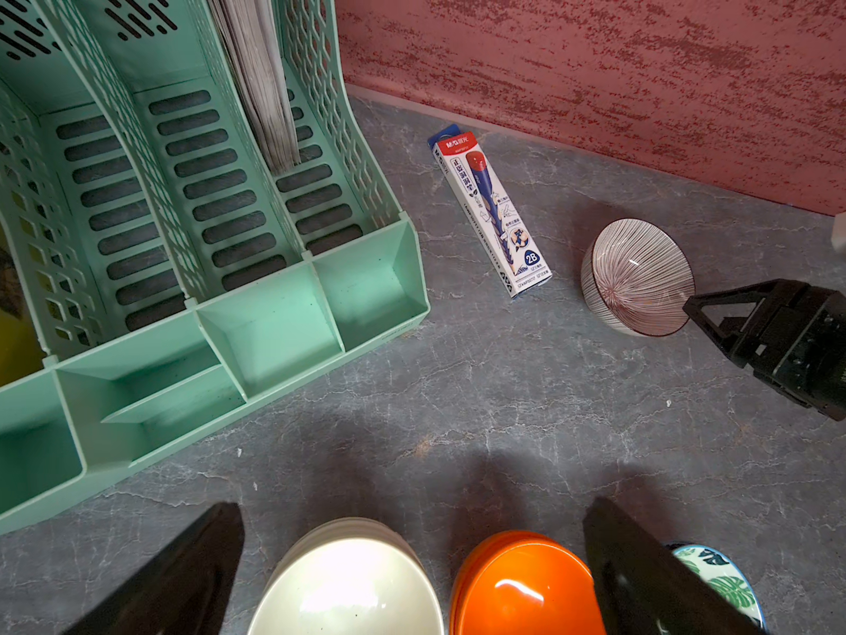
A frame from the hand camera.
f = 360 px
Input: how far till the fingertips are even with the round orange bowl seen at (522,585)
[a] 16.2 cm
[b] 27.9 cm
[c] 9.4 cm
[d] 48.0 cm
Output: c
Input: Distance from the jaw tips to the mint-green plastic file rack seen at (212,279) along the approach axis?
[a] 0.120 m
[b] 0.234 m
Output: b
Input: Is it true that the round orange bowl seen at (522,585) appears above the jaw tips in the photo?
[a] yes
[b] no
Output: b
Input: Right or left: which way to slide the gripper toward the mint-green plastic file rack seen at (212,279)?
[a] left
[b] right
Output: a
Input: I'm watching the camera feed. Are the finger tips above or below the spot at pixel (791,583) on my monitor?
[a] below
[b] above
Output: b
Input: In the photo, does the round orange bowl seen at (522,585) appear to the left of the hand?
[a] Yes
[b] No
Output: b
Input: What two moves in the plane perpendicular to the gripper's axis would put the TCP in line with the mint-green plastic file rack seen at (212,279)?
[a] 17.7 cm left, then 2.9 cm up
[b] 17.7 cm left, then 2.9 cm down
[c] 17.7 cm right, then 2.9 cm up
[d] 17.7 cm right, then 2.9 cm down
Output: b
